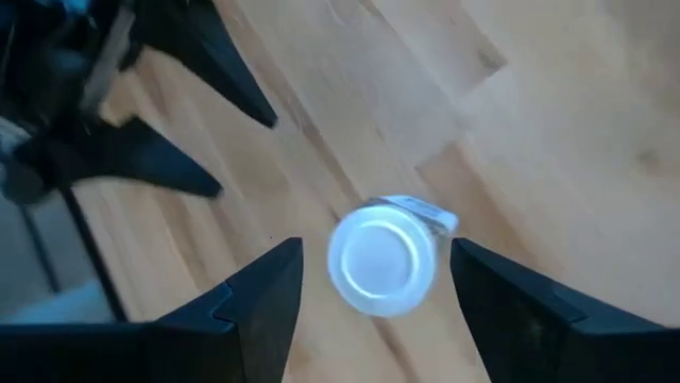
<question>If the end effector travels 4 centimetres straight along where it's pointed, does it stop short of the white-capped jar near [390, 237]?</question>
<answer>No</answer>
